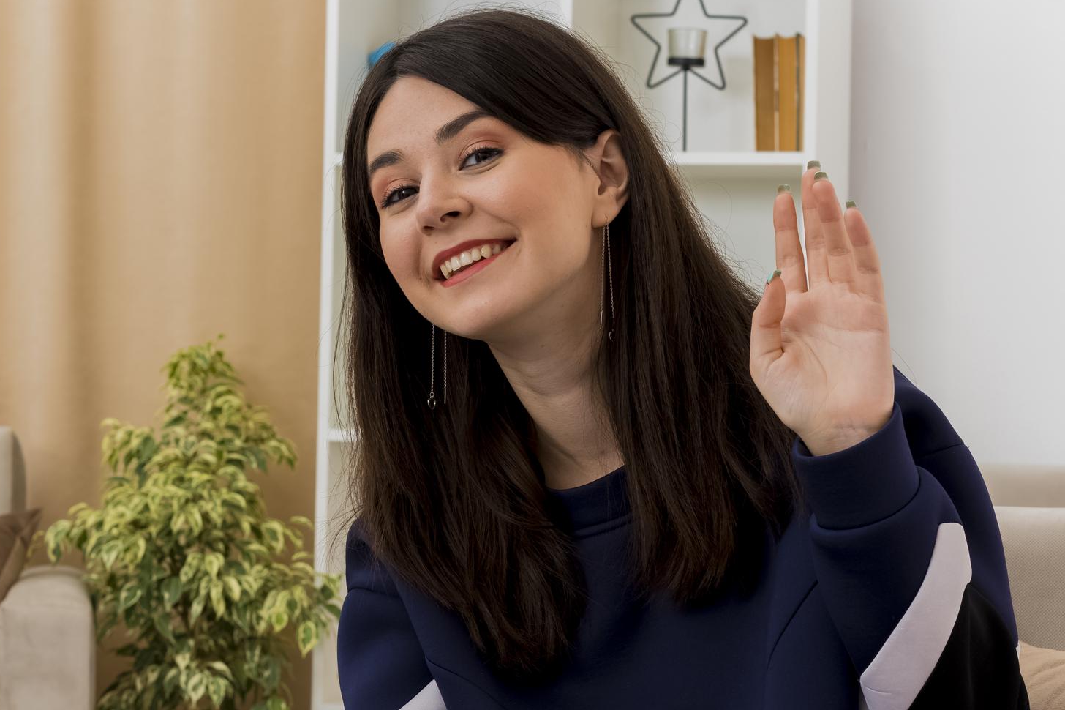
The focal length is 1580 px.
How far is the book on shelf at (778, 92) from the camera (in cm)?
305.1
